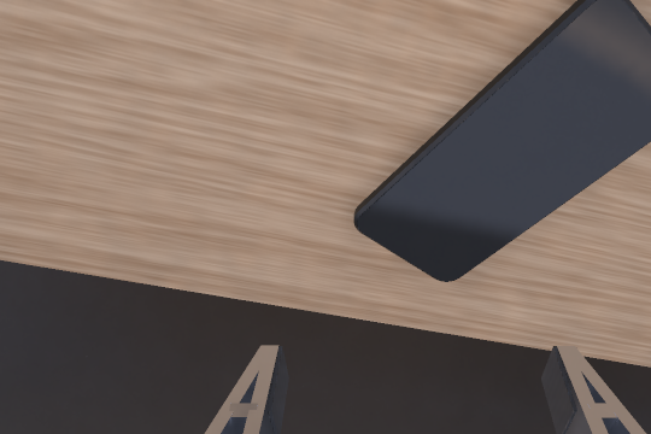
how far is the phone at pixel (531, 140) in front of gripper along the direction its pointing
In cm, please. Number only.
11.9
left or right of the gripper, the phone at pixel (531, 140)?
right
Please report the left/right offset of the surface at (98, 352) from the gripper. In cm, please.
left 22.7
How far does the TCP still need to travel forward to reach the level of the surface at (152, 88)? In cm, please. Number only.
12.6
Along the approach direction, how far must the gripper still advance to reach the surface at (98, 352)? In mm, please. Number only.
153
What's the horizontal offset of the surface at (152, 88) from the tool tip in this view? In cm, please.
left 10.7
